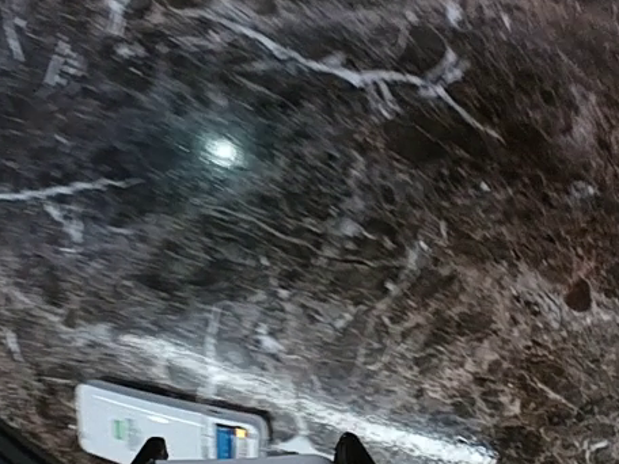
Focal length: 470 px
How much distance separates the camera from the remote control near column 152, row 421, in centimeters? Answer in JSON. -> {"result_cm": 27.8}
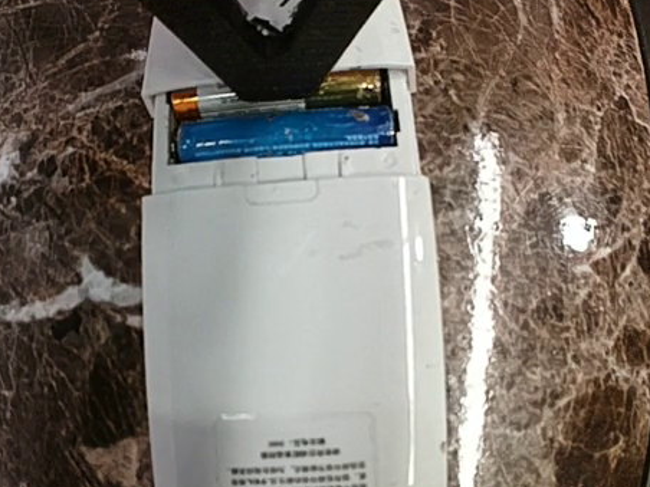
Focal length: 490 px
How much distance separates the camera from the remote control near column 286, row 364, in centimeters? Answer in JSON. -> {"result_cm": 8.3}
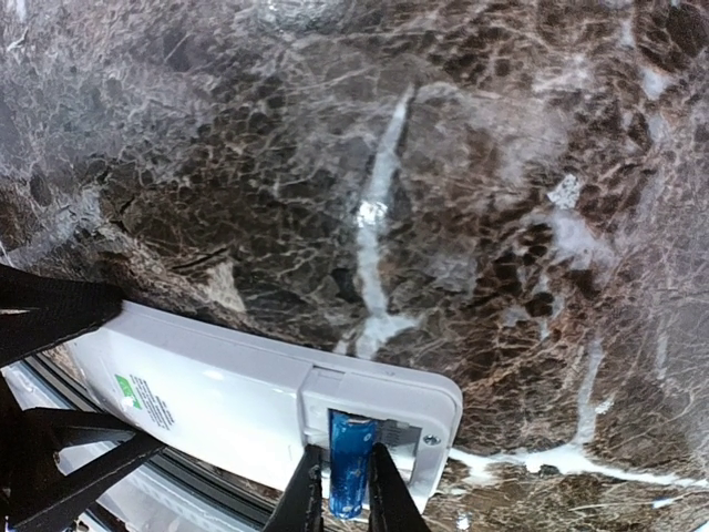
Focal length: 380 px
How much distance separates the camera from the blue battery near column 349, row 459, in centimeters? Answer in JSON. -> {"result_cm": 8.1}
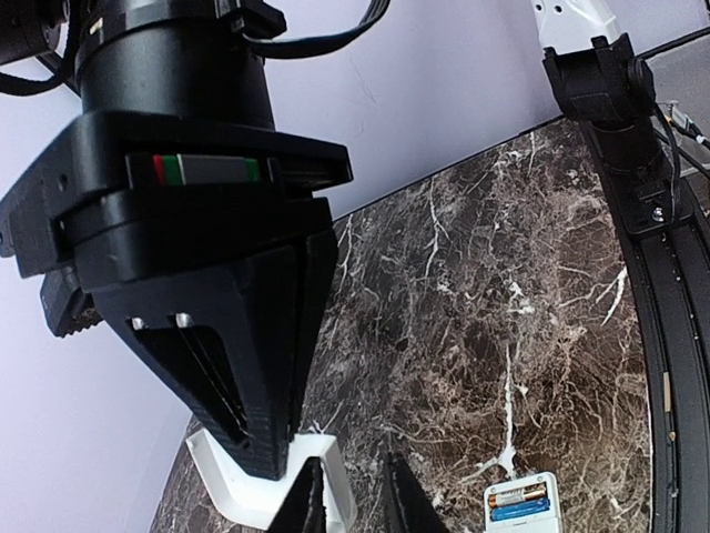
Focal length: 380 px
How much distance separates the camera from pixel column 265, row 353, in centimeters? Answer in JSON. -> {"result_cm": 8.4}
